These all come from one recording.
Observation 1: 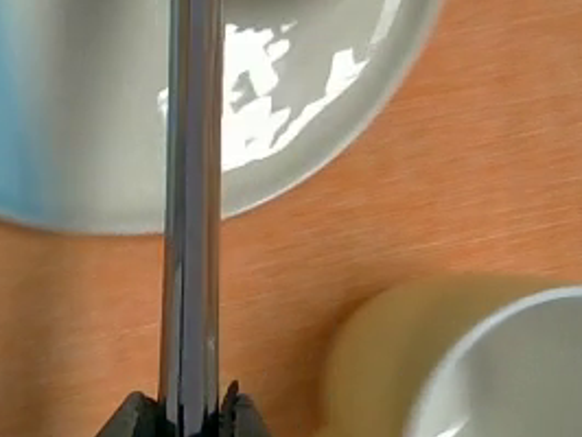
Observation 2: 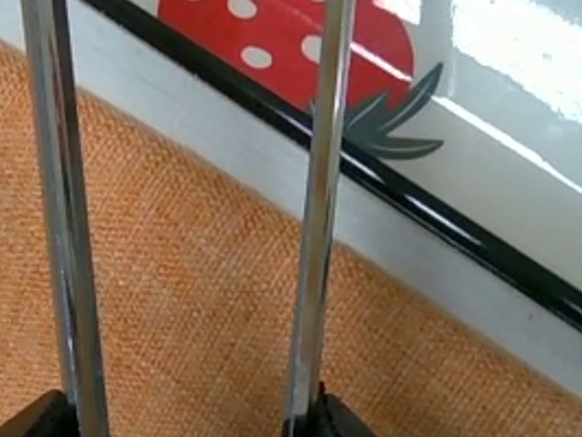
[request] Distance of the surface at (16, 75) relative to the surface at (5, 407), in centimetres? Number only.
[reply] 8.9
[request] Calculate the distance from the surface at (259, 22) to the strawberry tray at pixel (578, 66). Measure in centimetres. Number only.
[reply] 7.3
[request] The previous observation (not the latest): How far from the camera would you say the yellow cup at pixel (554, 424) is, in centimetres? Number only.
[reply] 24.0
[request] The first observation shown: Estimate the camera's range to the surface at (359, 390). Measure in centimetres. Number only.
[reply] 22.7
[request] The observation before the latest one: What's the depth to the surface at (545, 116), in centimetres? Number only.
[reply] 29.7
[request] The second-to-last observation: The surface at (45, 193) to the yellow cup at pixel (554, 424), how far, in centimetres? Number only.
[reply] 16.2
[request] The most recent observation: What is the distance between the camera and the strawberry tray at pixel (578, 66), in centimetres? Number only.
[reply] 19.4
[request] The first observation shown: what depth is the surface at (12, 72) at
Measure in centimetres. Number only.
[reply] 25.3
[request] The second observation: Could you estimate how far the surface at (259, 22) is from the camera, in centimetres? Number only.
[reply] 21.2
